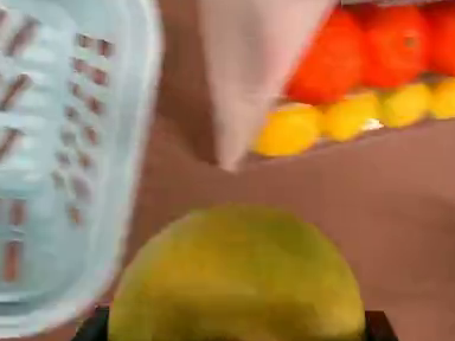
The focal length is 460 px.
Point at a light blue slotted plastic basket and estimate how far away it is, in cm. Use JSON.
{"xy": [24, 24], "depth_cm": 37.5}
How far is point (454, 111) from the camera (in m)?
0.55
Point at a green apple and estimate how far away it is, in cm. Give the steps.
Pixel: (237, 322)
Edges: (109, 327), (364, 327)
Size in pixels = 364 - 109 = 255 px
Physical size ≈ 7.0 cm
Distance = focal length × physical size / size in pixels = 460 × 7.0 / 255 = 12.6 cm
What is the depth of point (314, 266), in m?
0.12
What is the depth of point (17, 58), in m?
0.38
